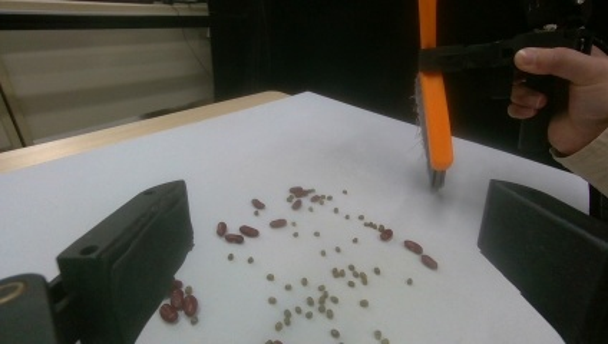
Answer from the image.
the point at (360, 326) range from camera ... 209 mm
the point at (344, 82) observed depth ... 1097 mm
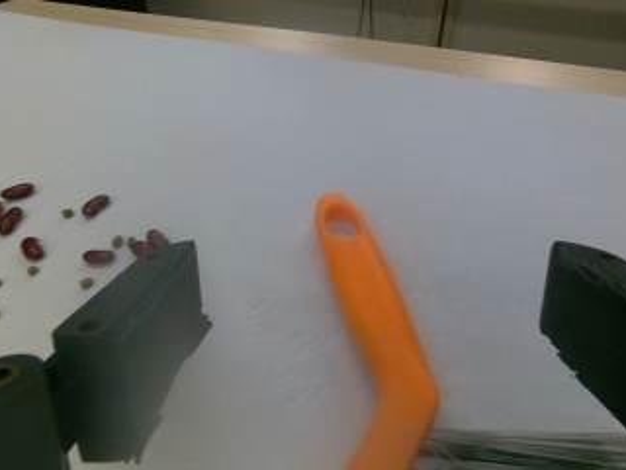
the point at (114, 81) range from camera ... 339 mm
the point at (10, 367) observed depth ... 65 mm
